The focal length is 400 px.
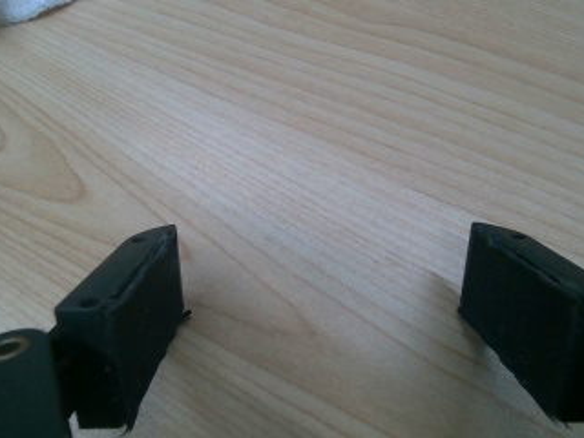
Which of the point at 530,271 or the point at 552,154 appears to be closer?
the point at 530,271

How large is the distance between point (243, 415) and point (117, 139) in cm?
9.5

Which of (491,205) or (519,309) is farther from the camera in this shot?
(491,205)

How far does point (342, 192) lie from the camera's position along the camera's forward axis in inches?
4.80

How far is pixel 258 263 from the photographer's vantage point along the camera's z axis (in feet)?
0.361

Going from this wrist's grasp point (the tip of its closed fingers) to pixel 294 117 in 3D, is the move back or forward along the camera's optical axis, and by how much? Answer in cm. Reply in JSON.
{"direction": "forward", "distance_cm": 2.5}

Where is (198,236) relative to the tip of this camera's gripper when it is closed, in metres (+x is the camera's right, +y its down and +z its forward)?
(-0.035, -0.001, 0.002)

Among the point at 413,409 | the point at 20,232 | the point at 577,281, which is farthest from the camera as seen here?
the point at 20,232

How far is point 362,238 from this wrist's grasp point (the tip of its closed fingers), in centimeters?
1.2

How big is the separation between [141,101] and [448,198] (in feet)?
0.357

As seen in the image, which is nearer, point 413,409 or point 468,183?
point 413,409

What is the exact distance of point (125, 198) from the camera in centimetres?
12.0

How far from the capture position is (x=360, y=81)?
0.481ft

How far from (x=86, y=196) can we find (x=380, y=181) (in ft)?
0.297

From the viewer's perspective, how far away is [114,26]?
16.1 cm

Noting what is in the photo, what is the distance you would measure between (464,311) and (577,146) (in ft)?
0.250

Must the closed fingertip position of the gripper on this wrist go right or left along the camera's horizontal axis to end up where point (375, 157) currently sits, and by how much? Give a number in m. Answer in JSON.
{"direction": "right", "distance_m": 0.019}

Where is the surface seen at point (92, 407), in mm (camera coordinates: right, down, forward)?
(-31, 29, 61)

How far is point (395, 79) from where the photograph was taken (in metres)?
0.147

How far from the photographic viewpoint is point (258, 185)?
0.123m

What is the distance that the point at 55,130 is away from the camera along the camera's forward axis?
0.133 m

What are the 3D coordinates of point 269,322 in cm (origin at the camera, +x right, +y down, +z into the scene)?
(-0.6, 2.7, 10.2)

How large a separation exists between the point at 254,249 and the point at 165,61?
8.7cm

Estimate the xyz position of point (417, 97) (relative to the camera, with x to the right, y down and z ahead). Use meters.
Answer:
(0.045, -0.044, 0.143)

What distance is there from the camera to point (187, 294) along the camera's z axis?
0.106 metres

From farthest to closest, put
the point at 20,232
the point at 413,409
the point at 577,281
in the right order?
the point at 20,232 > the point at 413,409 > the point at 577,281

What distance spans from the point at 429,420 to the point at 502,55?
137mm
